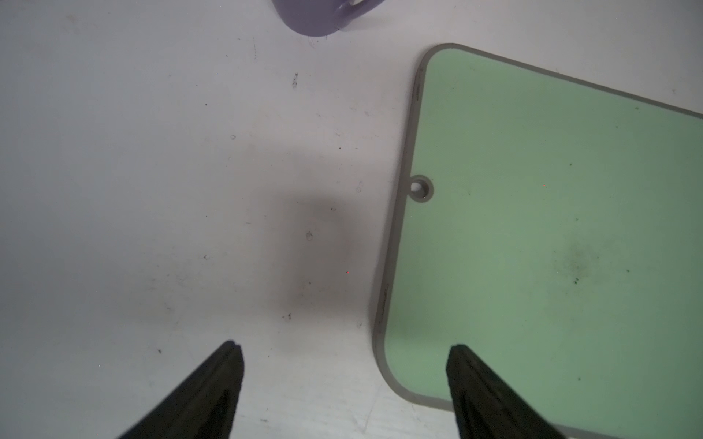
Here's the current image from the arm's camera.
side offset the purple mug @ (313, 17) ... 25 millimeters left
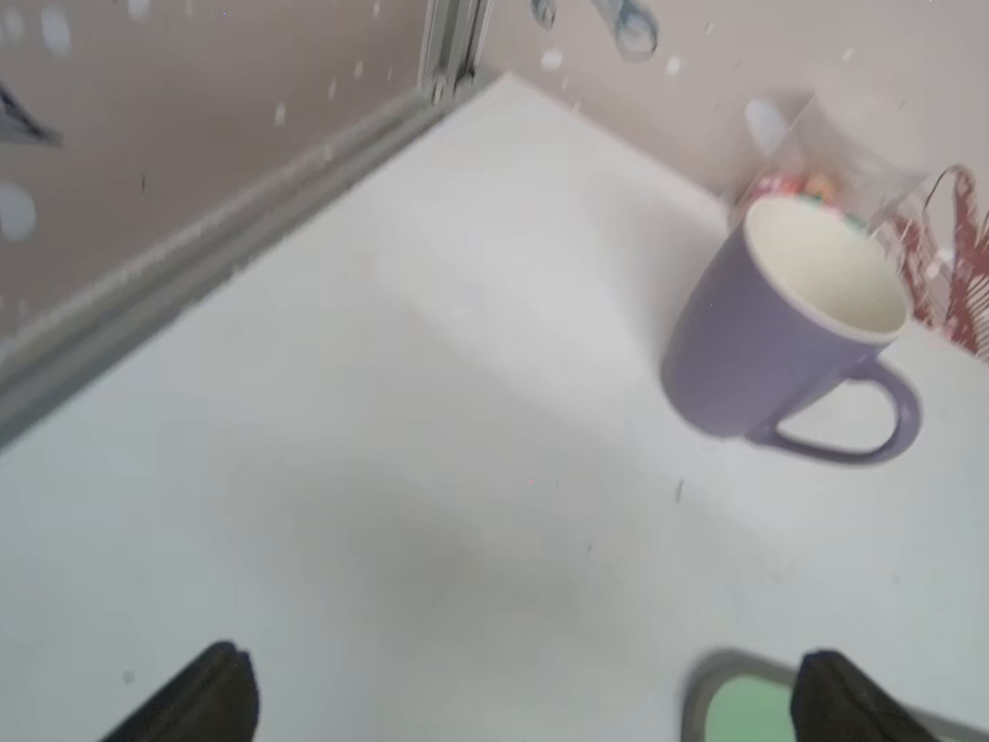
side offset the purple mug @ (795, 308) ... 106 millimeters right
